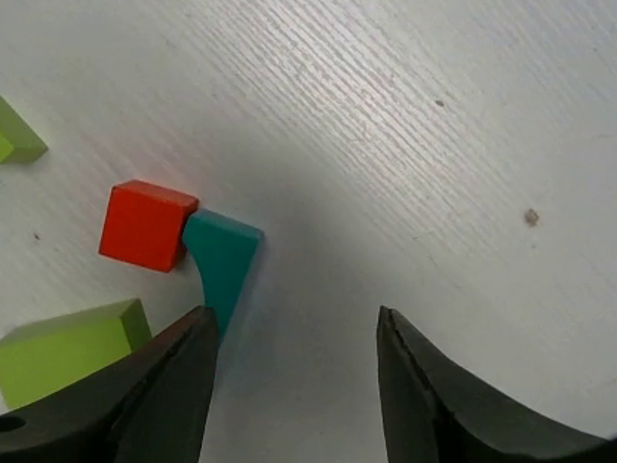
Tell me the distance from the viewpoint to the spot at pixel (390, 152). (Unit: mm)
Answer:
About 216 mm
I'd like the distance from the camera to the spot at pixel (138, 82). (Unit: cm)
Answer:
About 21.3 cm
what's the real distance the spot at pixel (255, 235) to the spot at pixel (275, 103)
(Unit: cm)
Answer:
About 4.9 cm
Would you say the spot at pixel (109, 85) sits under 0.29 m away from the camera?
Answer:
Yep
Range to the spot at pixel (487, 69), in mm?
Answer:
About 211 mm
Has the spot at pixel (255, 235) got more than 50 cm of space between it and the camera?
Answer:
Nope
